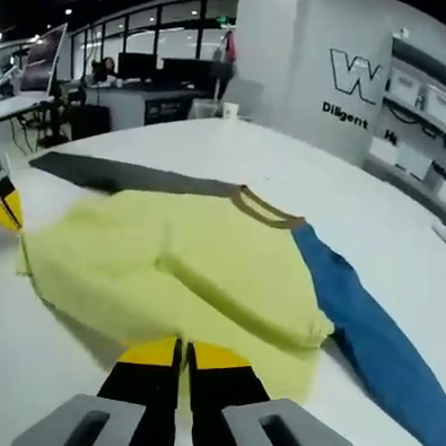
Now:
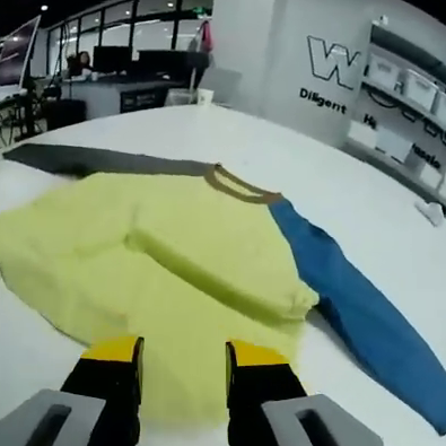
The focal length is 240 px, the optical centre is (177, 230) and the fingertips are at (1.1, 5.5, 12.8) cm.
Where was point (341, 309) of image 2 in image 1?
[354, 340]
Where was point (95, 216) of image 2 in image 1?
[126, 235]
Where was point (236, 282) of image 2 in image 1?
[259, 309]
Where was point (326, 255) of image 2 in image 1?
[344, 283]
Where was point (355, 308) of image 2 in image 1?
[368, 337]
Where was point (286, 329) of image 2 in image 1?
[302, 356]
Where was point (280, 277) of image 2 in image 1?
[300, 305]
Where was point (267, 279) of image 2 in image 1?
[287, 306]
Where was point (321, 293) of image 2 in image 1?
[336, 322]
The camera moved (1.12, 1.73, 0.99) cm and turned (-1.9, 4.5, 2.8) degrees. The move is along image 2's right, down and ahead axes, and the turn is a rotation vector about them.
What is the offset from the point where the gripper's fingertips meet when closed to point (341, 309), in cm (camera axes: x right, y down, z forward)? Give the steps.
Same point in image 1: (354, 340)
Lens distortion: too large to triangulate
Estimated depth ≈ 19.4 cm
Right of the camera ≈ 16.9 cm
Down from the camera ≈ 8.2 cm
From the fingertips = (right, down, depth) - fingertips = (16.9, 8.2, 19.4) - (1.1, 5.5, 12.8) = (15.8, 2.7, 6.6) cm
Is that point where the fingertips would close? no
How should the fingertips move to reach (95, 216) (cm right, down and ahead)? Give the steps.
Same point in image 1: (126, 235)
Lens distortion: too large to triangulate
Estimated depth ≈ 26.6 cm
Right of the camera ≈ -9.5 cm
Down from the camera ≈ -1.7 cm
From the fingertips = (right, down, depth) - fingertips = (-9.5, -1.7, 26.6) - (1.1, 5.5, 12.8) = (-10.6, -7.2, 13.8) cm
Is that point where the fingertips would close? no
